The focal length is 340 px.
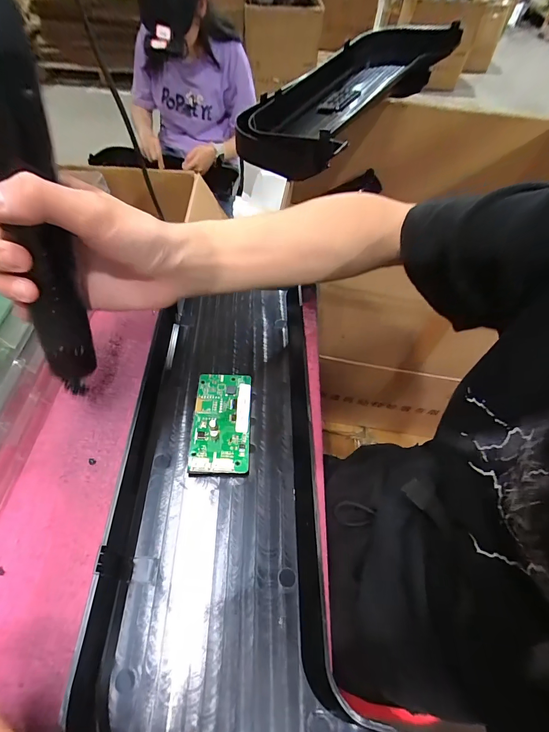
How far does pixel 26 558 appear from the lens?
0.219 m

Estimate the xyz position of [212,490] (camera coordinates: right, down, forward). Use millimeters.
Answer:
(-50, 99, 258)

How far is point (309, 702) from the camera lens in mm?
187

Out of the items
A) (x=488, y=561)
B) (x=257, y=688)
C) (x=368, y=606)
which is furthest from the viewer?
(x=368, y=606)

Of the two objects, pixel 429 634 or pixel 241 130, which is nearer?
pixel 429 634

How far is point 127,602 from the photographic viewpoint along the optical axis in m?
0.206

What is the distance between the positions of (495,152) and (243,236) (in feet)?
2.691

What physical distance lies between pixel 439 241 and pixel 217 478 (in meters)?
0.266

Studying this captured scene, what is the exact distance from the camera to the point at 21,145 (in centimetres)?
17.1

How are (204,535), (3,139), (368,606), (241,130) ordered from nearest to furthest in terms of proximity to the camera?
(3,139) < (204,535) < (368,606) < (241,130)

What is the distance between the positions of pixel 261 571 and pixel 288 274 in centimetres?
23.3

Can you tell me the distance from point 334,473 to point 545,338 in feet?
0.932

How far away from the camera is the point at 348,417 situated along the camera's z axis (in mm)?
928

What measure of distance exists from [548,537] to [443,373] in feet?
1.610

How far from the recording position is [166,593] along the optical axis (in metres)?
0.212

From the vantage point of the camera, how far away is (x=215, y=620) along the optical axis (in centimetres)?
20.7

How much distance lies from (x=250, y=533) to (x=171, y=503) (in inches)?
2.54

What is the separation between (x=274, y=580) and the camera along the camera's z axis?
0.736 feet

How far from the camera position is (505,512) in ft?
0.991

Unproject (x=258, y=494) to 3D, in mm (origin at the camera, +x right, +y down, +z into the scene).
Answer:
(-14, 103, 261)

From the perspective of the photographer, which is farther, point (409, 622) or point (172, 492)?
point (409, 622)

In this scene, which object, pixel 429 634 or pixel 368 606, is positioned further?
pixel 368 606

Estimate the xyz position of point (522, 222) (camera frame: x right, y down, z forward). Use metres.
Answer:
(0.177, -0.100, 0.272)
